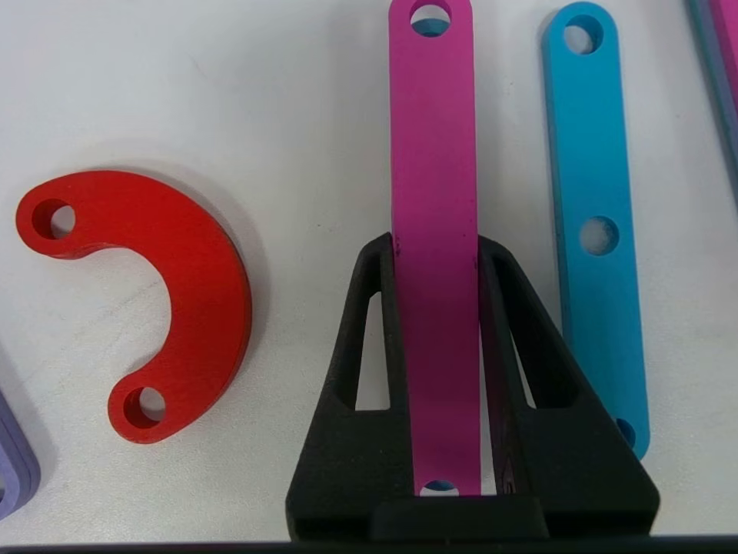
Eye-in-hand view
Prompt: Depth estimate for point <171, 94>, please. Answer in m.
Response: It's roughly 0.132 m from the lens.

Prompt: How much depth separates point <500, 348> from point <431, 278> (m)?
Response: Just about 0.022 m.

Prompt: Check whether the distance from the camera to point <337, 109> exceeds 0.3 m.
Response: no

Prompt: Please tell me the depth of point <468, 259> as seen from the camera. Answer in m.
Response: Point <468, 259> sits about 0.109 m away.

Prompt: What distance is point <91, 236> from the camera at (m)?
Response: Maybe 0.124 m.

